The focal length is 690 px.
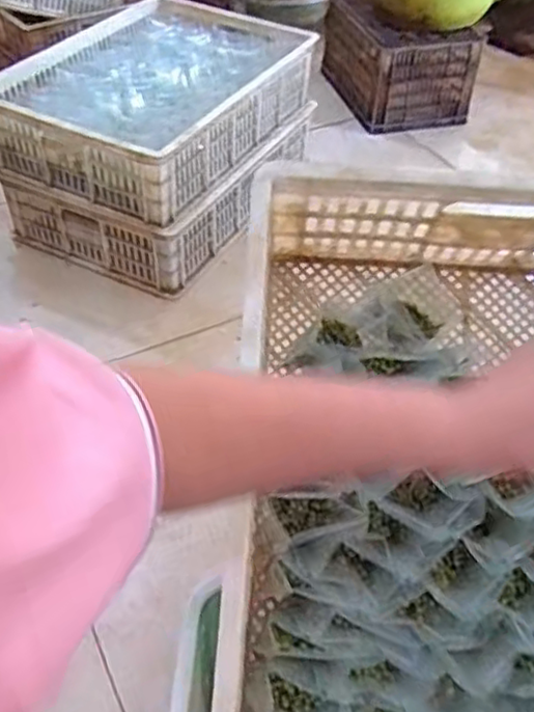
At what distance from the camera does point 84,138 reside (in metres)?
1.19

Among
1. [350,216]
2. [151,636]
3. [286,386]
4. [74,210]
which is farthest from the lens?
[74,210]

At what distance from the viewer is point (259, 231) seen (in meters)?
0.57

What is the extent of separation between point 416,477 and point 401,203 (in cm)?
24.5

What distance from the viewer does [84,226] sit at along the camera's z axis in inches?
53.08

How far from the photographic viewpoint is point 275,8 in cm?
217.3

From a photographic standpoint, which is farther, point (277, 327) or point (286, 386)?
point (277, 327)

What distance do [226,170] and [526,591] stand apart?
1.02 metres

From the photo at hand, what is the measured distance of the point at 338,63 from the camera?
2.06 m

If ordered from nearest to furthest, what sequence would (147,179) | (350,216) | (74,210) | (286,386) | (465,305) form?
1. (286,386)
2. (350,216)
3. (465,305)
4. (147,179)
5. (74,210)

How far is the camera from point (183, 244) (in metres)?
1.28

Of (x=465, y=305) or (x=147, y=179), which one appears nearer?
(x=465, y=305)

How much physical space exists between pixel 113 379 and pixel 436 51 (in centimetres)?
172.4

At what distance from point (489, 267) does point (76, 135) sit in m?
0.79

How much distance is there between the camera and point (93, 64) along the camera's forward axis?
4.700 ft

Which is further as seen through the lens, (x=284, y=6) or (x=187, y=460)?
(x=284, y=6)

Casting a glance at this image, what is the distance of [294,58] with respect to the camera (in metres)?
1.47

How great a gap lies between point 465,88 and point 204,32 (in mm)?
710

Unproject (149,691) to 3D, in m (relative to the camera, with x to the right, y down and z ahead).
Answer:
(-0.144, 0.411, 0.853)

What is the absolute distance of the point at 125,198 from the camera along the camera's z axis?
1242mm

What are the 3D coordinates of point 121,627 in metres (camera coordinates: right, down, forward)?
(-0.188, 0.350, 0.895)

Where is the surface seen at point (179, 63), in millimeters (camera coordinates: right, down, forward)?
(-192, -645, 1500)

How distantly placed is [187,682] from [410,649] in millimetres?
202
